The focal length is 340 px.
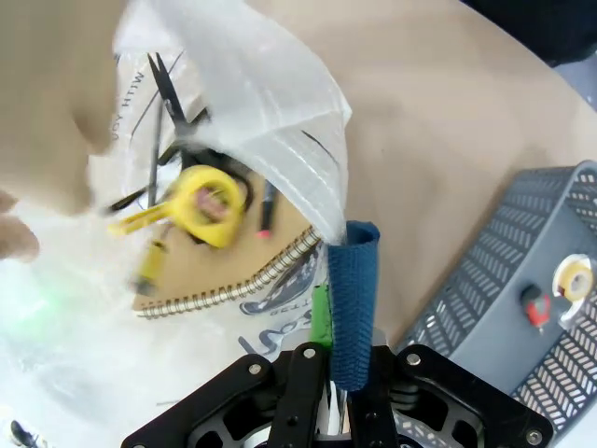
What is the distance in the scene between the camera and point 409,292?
14.43 inches

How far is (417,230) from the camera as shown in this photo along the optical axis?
355 mm

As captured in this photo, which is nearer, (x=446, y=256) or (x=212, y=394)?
(x=212, y=394)

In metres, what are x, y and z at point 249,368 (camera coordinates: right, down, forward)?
(-0.017, 0.044, 0.100)

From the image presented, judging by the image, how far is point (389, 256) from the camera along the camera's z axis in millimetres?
363

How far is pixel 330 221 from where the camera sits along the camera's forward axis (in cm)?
10.0

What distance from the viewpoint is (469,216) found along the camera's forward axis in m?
0.344

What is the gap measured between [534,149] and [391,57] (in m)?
0.197

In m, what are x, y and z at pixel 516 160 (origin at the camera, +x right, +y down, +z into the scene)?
(0.241, -0.079, 0.326)

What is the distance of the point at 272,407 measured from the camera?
0.097 m

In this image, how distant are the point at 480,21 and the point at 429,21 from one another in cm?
6.5

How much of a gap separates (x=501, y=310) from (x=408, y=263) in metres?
0.140

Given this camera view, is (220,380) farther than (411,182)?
No

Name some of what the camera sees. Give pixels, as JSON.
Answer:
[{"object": "spiral notebook", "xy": [225, 271]}]

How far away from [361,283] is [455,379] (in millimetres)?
41

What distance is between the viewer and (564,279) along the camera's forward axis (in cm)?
33.7

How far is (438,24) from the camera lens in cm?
31.1
